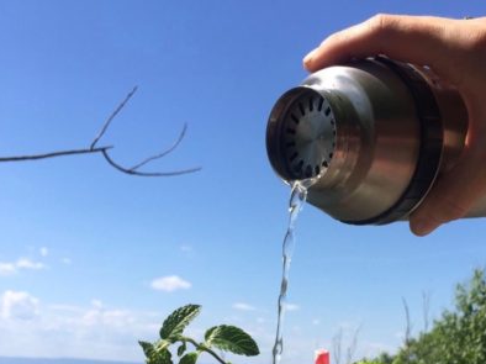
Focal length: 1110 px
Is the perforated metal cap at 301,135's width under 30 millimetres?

No.

